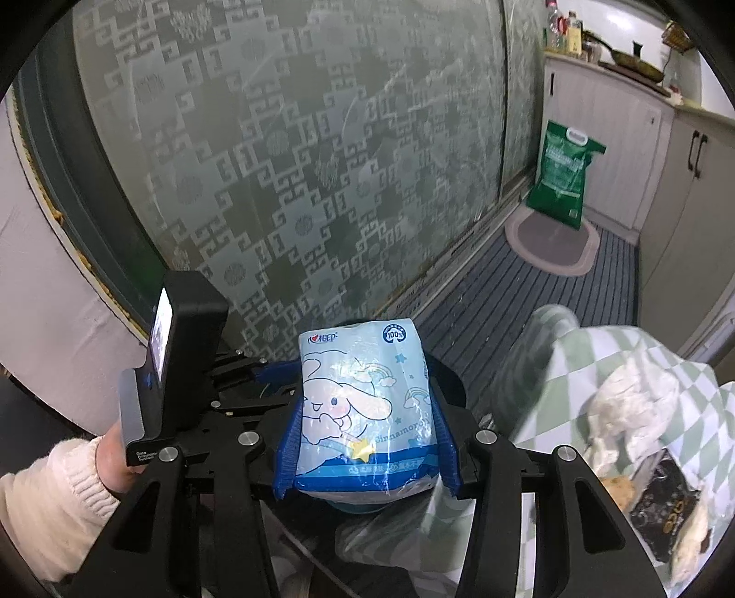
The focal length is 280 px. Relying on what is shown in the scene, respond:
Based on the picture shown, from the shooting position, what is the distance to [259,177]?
270 mm

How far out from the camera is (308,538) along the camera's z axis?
1.410ft

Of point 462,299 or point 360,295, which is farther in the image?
point 462,299

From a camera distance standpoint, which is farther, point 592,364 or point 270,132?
point 270,132

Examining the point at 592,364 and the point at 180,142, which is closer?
the point at 592,364

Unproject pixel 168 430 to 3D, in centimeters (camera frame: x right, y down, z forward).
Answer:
(-11.1, 6.7, 11.8)

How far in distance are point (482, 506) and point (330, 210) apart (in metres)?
0.378

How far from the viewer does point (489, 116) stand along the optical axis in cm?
55.2

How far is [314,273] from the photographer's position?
0.410 metres

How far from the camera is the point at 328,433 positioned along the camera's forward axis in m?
0.094

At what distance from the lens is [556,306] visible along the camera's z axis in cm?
25.2

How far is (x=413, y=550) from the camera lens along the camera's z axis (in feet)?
0.343

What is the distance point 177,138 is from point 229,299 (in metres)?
0.201

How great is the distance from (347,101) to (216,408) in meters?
0.365

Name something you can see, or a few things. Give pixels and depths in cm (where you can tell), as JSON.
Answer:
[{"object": "dark wrapper", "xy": [666, 506]}, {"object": "blue-and-white tissue pack", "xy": [363, 405], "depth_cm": 10.1}]

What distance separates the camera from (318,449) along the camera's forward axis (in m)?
0.089

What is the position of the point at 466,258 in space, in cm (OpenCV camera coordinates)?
(29.9, -15.4, 79.6)

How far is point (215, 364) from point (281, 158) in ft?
0.752
